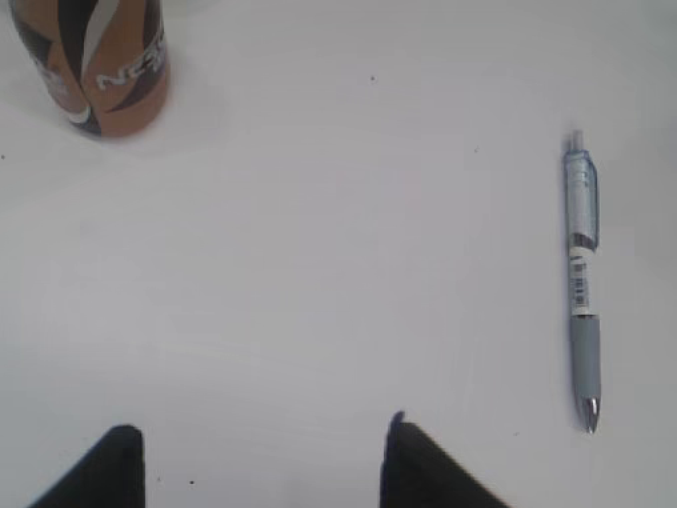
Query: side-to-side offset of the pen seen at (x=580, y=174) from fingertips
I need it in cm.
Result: Right 16.1 cm.
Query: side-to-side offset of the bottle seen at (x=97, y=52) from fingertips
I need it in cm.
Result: Left 6.0 cm.
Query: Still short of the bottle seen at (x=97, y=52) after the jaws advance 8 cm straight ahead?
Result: Yep.
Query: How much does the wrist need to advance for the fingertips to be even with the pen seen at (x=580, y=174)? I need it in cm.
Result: 23.1 cm.
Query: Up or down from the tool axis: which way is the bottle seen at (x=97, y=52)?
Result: Up.
